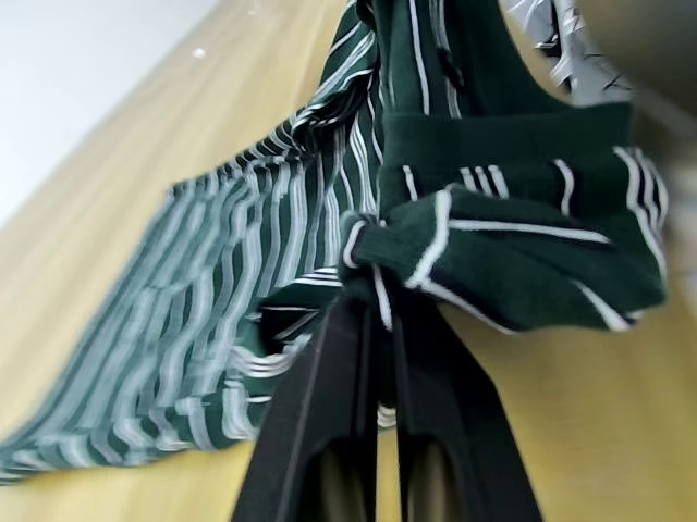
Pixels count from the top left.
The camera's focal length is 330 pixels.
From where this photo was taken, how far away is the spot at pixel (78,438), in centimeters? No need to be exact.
21
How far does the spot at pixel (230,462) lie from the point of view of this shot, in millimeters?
171
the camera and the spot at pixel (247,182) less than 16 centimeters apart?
no
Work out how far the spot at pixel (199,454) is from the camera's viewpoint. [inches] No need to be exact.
7
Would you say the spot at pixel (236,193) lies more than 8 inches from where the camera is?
yes
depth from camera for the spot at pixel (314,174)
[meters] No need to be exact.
0.28
